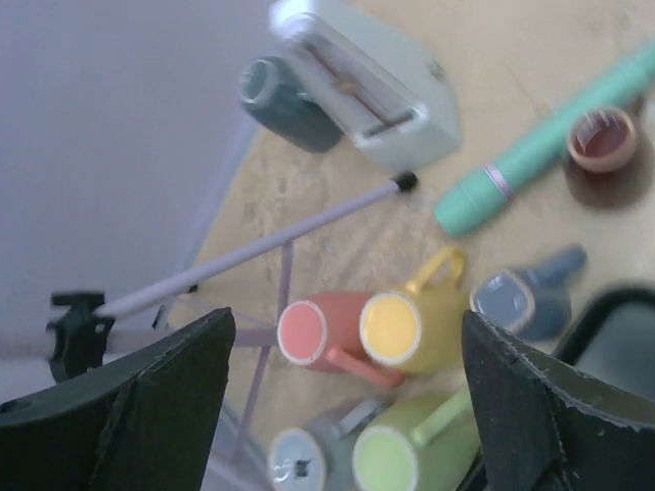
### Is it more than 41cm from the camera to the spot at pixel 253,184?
Yes.

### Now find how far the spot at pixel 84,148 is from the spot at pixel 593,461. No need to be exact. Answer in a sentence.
They're about 59cm apart.

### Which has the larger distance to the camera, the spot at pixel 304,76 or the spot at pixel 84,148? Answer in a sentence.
The spot at pixel 84,148 is further away.

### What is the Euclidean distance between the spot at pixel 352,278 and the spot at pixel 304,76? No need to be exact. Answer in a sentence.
That's roughly 22cm.

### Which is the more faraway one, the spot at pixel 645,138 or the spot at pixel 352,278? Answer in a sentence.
The farther one is the spot at pixel 352,278.

